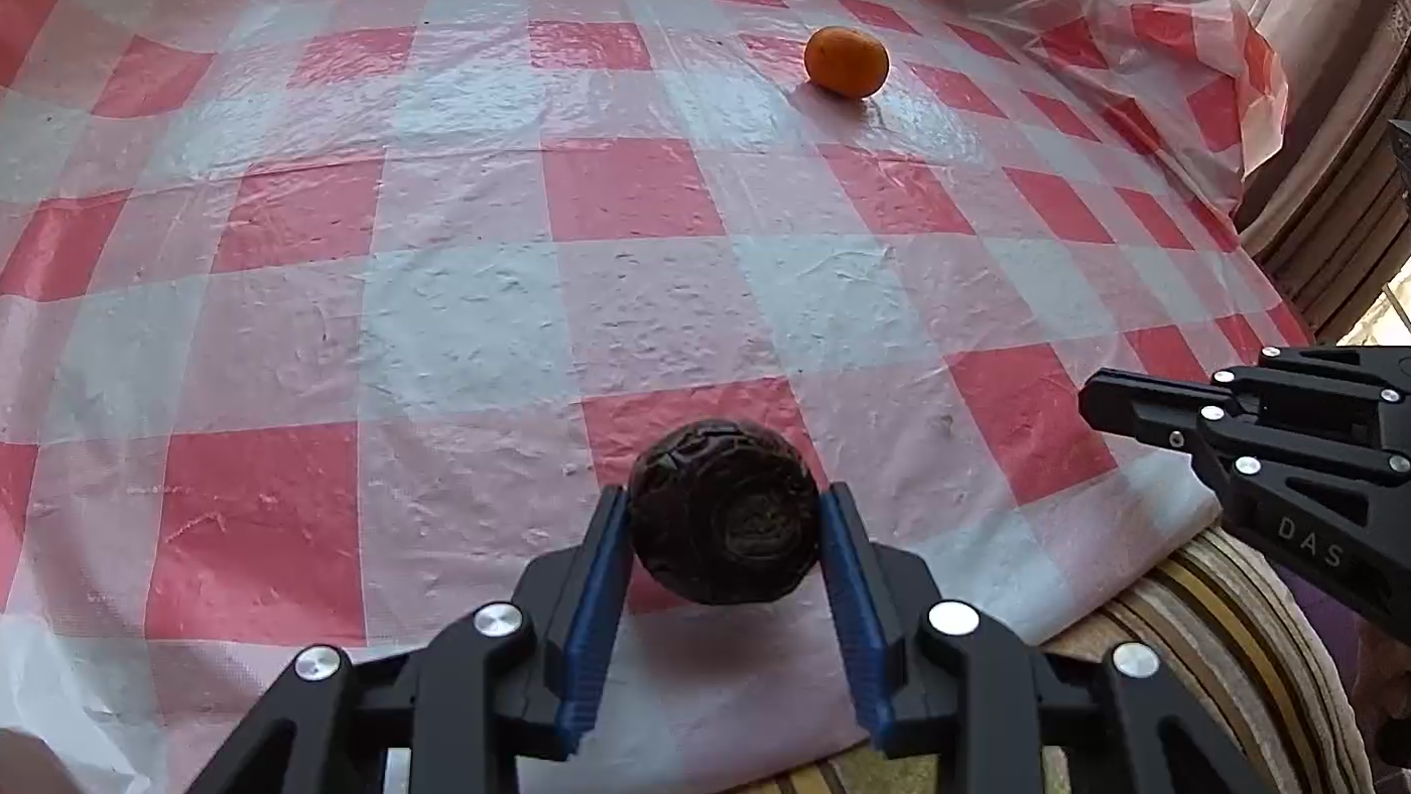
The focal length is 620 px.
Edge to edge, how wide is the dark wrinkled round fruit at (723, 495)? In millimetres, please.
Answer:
I'd say 35 mm.
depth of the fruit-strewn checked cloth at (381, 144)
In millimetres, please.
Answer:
It's about 191 mm away.
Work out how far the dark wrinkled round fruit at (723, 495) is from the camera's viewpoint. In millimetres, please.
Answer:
110 mm.
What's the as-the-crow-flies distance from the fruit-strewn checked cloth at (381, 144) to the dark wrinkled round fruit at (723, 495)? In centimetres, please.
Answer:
They're about 18.0 cm apart.
